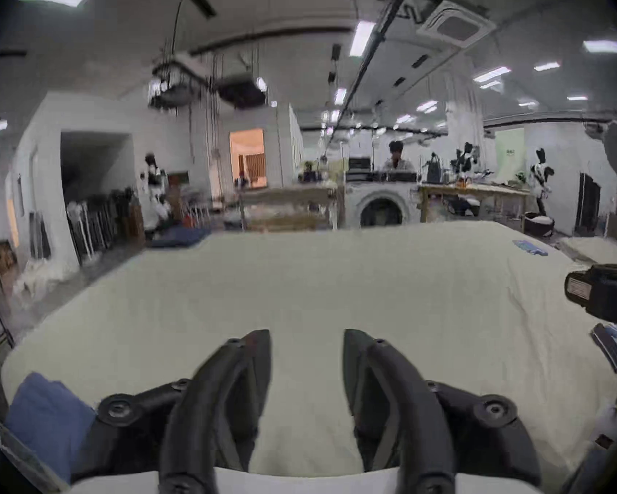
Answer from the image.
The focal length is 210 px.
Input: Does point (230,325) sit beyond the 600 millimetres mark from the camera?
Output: No
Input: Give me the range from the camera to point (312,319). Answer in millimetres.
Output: 488 millimetres
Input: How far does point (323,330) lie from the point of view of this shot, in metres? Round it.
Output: 0.46 metres
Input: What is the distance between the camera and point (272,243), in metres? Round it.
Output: 0.91 metres
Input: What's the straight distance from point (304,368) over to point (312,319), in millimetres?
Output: 164 millimetres
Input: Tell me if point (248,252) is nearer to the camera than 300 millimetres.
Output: No
